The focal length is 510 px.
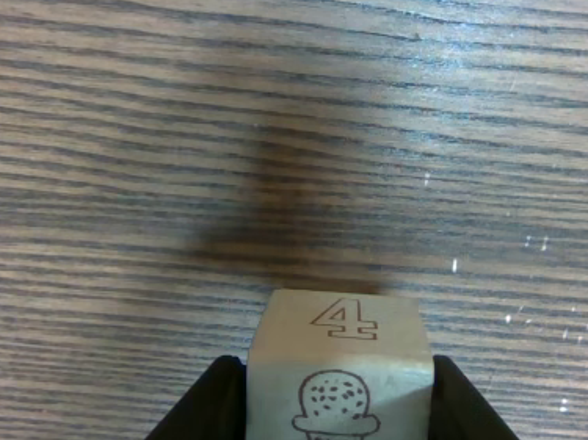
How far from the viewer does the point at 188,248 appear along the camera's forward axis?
0.128 m

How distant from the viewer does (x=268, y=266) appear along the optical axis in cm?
12.7

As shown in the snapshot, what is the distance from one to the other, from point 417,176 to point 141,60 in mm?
71

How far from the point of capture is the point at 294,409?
0.081 metres

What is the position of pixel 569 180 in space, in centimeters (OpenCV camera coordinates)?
(6.7, -0.9, 11.9)

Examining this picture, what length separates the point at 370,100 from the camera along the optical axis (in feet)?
0.388

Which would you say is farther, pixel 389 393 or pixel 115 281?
pixel 115 281

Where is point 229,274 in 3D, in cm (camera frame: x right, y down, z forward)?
(-1.6, 1.4, 12.8)

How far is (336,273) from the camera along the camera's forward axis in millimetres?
127

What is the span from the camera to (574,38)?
0.113 metres

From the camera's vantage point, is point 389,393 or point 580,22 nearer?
point 389,393

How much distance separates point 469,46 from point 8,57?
108mm

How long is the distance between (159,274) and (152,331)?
0.015 meters

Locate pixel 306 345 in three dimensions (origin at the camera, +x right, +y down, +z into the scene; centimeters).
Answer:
(0.2, 2.0, 8.4)

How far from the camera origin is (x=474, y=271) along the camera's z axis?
0.408 feet

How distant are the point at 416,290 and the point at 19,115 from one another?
0.345 ft

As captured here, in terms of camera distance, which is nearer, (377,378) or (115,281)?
(377,378)

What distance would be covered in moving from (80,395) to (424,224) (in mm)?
99

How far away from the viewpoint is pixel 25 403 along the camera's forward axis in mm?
138

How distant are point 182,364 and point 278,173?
0.182 feet

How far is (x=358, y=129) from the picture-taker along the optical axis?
0.120 metres
